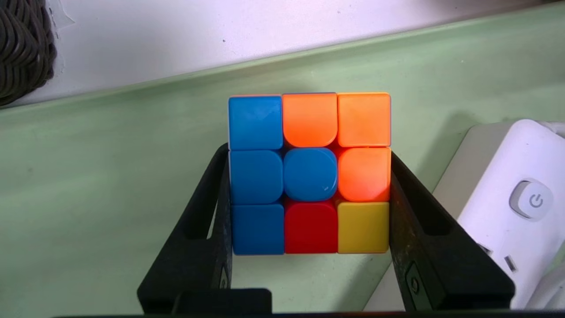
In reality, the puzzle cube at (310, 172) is 0.064 m wide.
